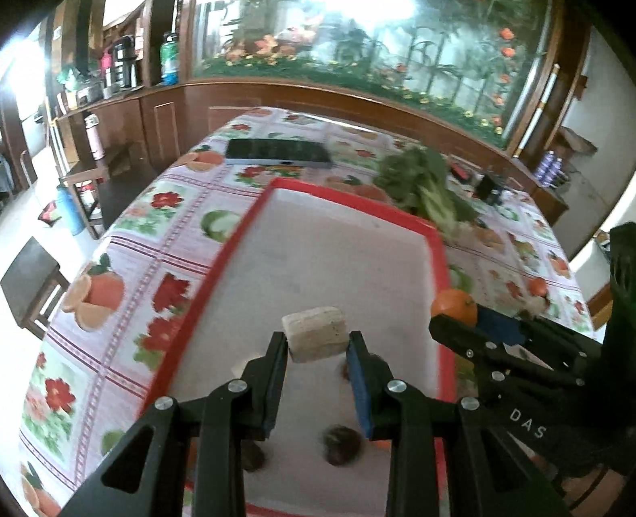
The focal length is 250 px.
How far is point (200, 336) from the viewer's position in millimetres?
167

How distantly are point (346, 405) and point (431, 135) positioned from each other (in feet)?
4.213

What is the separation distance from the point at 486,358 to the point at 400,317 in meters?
0.117

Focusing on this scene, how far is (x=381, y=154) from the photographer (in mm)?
438

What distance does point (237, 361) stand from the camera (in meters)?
0.163

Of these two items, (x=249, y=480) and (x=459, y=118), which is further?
(x=459, y=118)

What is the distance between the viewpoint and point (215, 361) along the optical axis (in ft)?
0.525

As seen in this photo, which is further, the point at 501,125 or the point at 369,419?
the point at 501,125

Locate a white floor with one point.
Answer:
(19, 363)

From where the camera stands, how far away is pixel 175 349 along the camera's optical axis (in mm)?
142

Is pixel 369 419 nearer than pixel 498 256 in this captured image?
Yes

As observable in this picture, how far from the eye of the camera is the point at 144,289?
7.16 inches

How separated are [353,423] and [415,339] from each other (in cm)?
9.5

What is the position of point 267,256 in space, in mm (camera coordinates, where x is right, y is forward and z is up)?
(-48, 233, 3)

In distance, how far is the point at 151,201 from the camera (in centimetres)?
24.8

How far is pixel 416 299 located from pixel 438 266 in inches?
1.78

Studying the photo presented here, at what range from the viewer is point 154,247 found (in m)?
0.211

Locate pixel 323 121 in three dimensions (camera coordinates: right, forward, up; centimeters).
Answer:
(1.2, 49.3, 30.5)
